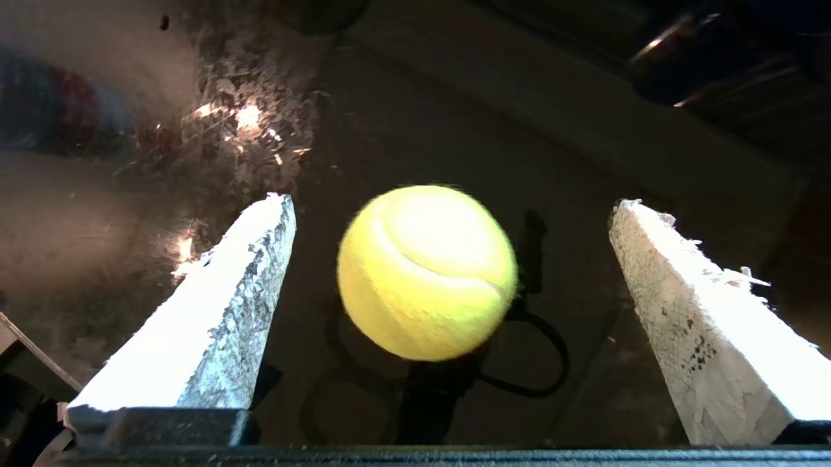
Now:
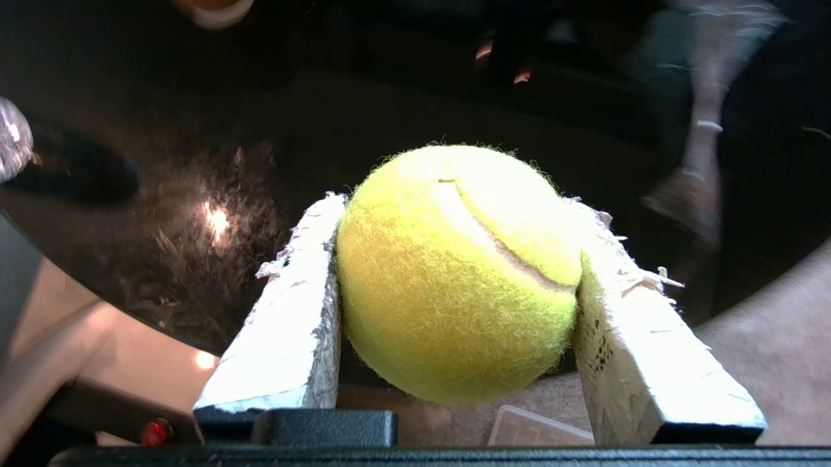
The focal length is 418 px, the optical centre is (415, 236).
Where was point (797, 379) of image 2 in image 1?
out of view
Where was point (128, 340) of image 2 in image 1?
hidden
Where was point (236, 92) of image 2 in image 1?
[255, 49]
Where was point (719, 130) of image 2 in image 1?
out of view
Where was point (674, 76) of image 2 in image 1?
out of view
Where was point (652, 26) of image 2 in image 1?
out of view
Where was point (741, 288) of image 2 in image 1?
out of view
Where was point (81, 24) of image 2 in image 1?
out of view
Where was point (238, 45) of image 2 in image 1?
out of view
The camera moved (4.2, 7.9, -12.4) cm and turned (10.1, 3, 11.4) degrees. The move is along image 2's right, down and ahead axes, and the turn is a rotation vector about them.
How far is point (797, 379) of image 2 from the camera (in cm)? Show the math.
Same point in image 1: out of view, so can't triangulate
Depth by eye ≈ 69.1 cm
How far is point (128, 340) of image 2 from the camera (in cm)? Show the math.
Same point in image 1: hidden, so can't triangulate
Depth by eye ≈ 53.7 cm
